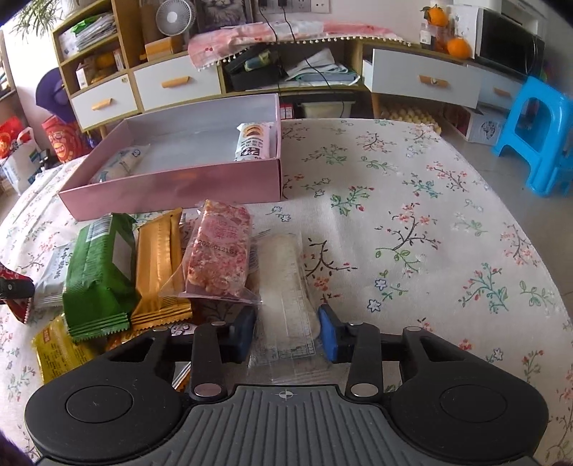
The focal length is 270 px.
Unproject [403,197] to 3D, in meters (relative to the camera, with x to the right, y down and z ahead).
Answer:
(0.106, -0.046, 0.226)

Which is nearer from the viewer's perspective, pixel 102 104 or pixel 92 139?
pixel 102 104

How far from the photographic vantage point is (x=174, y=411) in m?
0.047

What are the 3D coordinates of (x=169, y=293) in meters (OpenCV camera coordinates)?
(-0.065, 0.025, 0.136)

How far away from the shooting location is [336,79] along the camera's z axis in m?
0.803

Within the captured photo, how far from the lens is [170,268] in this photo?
0.148 meters

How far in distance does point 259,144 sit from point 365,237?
0.445 feet

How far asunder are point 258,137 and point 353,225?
13.6 cm

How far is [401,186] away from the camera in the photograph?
0.237 meters

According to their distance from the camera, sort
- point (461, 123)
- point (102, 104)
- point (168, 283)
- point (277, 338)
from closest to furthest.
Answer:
1. point (277, 338)
2. point (168, 283)
3. point (102, 104)
4. point (461, 123)

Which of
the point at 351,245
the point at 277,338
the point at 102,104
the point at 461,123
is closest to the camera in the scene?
the point at 277,338

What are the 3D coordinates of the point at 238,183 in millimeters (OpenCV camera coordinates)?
(-40, -53, 215)

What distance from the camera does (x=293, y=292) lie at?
0.442 ft

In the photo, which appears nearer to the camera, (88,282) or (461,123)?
(88,282)

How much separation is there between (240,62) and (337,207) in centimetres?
84.6

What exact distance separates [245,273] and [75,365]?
128mm

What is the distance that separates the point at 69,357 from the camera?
0.115 metres

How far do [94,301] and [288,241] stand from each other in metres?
0.133

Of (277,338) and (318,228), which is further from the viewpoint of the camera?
(318,228)

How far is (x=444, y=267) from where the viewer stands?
171 mm

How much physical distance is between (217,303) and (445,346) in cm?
12.8

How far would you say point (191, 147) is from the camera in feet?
1.016

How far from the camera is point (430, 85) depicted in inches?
27.34
